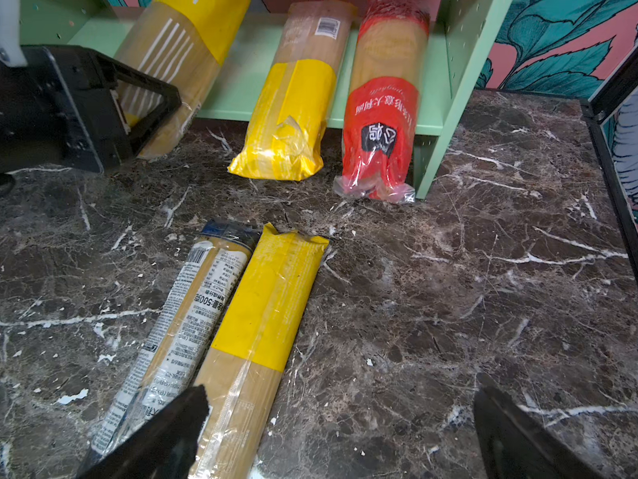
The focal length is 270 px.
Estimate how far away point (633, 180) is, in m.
0.446
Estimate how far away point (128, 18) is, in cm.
38.2
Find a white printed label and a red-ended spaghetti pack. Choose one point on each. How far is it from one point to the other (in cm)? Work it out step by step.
White printed label: pixel (101, 441), depth: about 24.5 cm
Red-ended spaghetti pack: pixel (383, 98), depth: about 23.0 cm
Offset across the image: about 38.3 cm
Depth offset = 24.5 - 23.0 = 1.5 cm
Distance = sqrt(offset across the image^2 + depth offset^2) = sqrt(38.3^2 + 1.5^2) = 38.3 cm
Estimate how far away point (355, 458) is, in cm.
26.4
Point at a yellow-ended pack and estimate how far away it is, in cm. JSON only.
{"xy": [290, 115], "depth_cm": 23.4}
